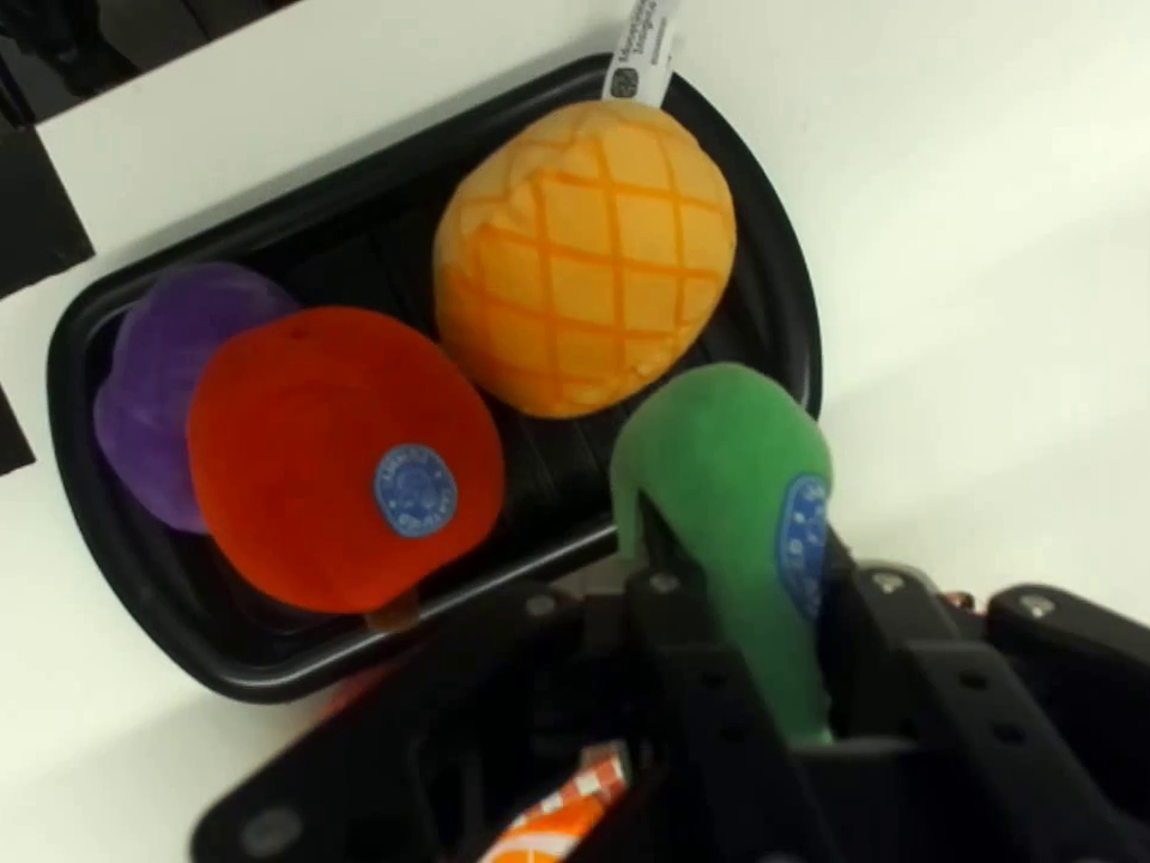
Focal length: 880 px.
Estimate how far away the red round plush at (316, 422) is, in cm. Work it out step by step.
Real span ~ 7.3 cm
Endpoints: (255, 329), (420, 579)
Span in the image = sqrt((420 - 255)**2 + (579 - 329)**2) = 300 px
Depth = focal length * real span / span in the image = 880 * 7.3 / 300 = 21.4 cm
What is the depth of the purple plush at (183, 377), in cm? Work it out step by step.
Real span ~ 7.6 cm
Endpoints: (134, 497), (231, 264)
Span in the image = sqrt((231 - 134)**2 + (497 - 264)**2) = 252 px
Depth = focal length * real span / span in the image = 880 * 7.6 / 252 = 26.5 cm
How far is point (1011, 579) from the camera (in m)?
0.33
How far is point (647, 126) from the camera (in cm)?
22.5
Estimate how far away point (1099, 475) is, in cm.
32.7
